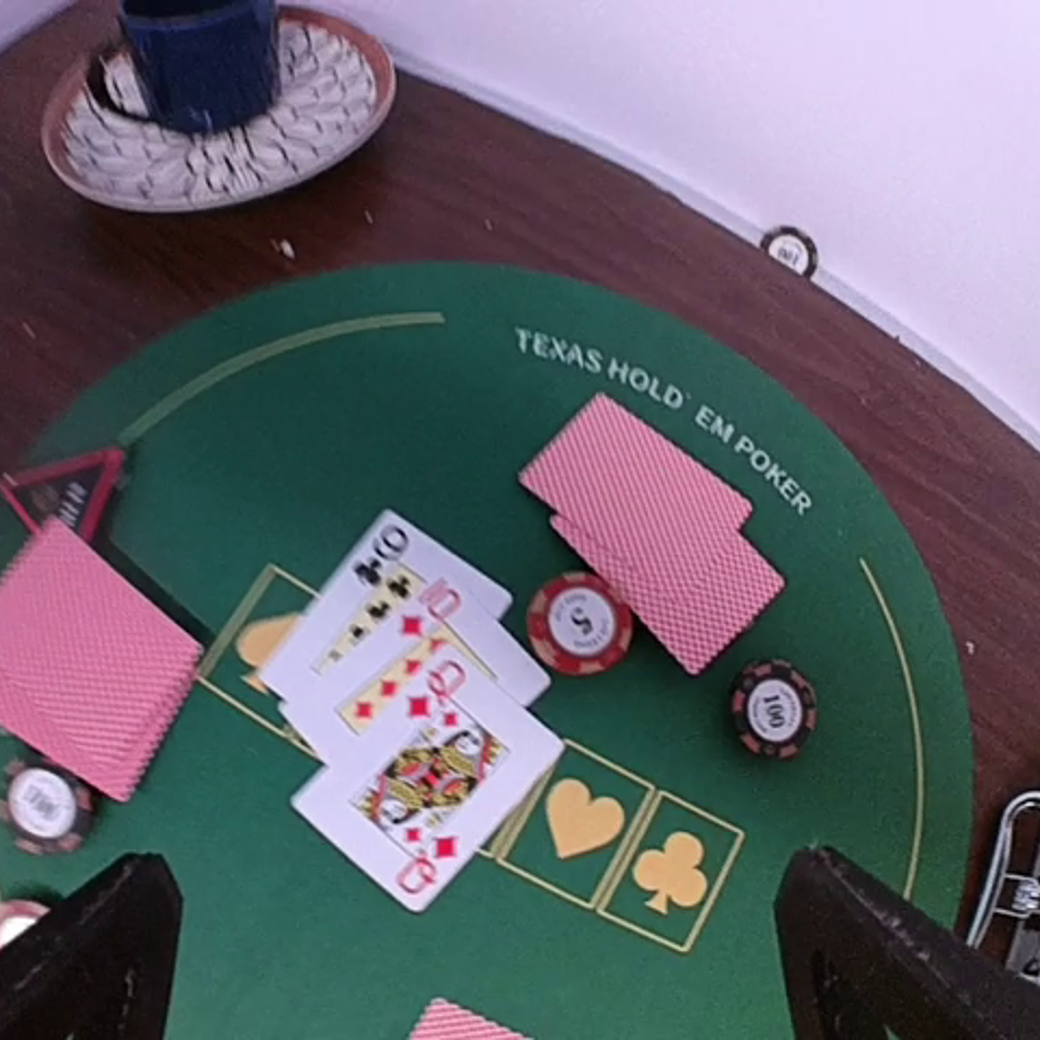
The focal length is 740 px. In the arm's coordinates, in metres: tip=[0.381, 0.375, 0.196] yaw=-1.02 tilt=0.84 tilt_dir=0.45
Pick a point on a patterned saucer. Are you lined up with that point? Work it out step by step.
Patterned saucer: pixel (133, 163)
Going straight down, the gripper lands at: (426, 856)
Error right in the picture ~ -0.176 m
Error up in the picture ~ 0.346 m
Picture right, in the arm's axes = (cos(yaw), sin(yaw)) = (cos(-1.02), sin(-1.02)) = (0.523, -0.852)
Picture up, in the arm's axes = (-sin(yaw), cos(yaw)) = (0.852, 0.523)
Move = error right * picture right + error up * picture up = -0.176 * (0.523, -0.852) + 0.346 * (0.852, 0.523) = (0.203, 0.331) m
Goal = tip + move = (0.381, 0.375) + (0.203, 0.331) = (0.584, 0.706) m
Distance to move = sqrt(0.203**2 + 0.331**2) = 0.388 m
Lined up (within 0.02 m)? 0.388 >= 0.02, so no
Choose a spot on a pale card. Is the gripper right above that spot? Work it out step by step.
Pale card: pixel (421, 791)
Going straight down, the gripper lands at: (426, 856)
Error right in the picture ~ -0.001 m
Error up in the picture ~ 0.025 m
Picture right, in the arm's axes = (cos(yaw), sin(yaw)) = (cos(-1.02), sin(-1.02)) = (0.523, -0.852)
Picture up, in the arm's axes = (-sin(yaw), cos(yaw)) = (0.852, 0.523)
Move = error right * picture right + error up * picture up = -0.001 * (0.523, -0.852) + 0.025 * (0.852, 0.523) = (0.021, 0.014) m
Goal = tip + move = (0.381, 0.375) + (0.021, 0.014) = (0.402, 0.389) m
Distance to move = sqrt(0.021**2 + 0.014**2) = 0.025 m
Lined up (within 0.02 m)? 0.025 >= 0.02, so no
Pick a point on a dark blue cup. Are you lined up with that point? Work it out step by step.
Dark blue cup: pixel (204, 55)
Going straight down, the gripper lands at: (426, 856)
Error right in the picture ~ -0.125 m
Error up in the picture ~ 0.360 m
Picture right, in the arm's axes = (cos(yaw), sin(yaw)) = (cos(-1.02), sin(-1.02)) = (0.523, -0.852)
Picture up, in the arm's axes = (-sin(yaw), cos(yaw)) = (0.852, 0.523)
Move = error right * picture right + error up * picture up = -0.125 * (0.523, -0.852) + 0.360 * (0.852, 0.523) = (0.241, 0.295) m
Goal = tip + move = (0.381, 0.375) + (0.241, 0.295) = (0.622, 0.670) m
Distance to move = sqrt(0.241**2 + 0.295**2) = 0.381 m
Lined up (within 0.02 m)? 0.381 >= 0.02, so no
